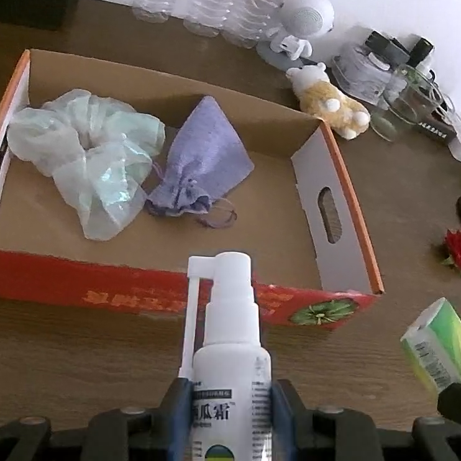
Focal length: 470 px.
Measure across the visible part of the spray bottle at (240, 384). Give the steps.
Actual size ≈ 2.6 cm
Endpoints: (193, 386), (271, 384)
Size in the image = sqrt((271 - 193)^2 + (386 - 384)^2) = 78 px
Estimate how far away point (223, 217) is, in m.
0.458
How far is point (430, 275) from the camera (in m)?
0.564
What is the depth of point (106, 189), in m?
0.365
